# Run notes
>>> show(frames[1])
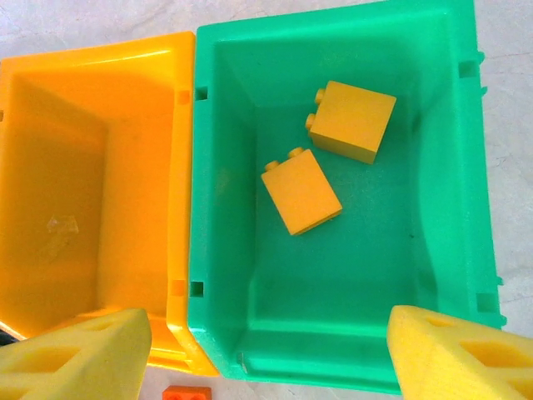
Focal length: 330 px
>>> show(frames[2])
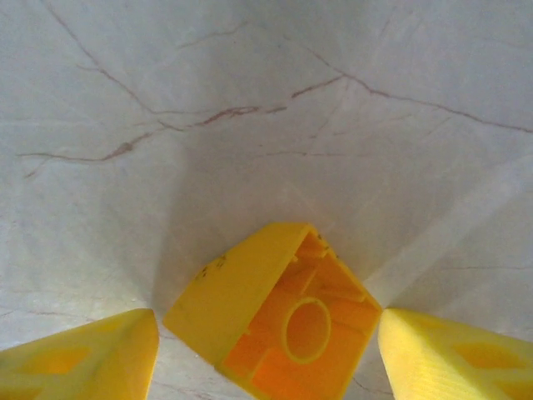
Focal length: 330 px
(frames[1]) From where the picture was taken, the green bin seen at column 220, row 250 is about 6 inches away.
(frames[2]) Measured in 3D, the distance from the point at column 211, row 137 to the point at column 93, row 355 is 2 inches.
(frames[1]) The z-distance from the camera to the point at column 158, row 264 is 9 inches.
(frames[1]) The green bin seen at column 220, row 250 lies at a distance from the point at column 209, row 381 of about 5 inches.
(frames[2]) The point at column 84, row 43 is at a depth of 2 inches.
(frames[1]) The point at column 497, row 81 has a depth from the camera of 8 inches.
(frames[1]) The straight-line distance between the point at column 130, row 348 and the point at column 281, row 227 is 6 inches.
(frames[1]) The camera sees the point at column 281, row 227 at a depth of 8 inches.
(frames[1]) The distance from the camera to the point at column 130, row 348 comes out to 3 inches.
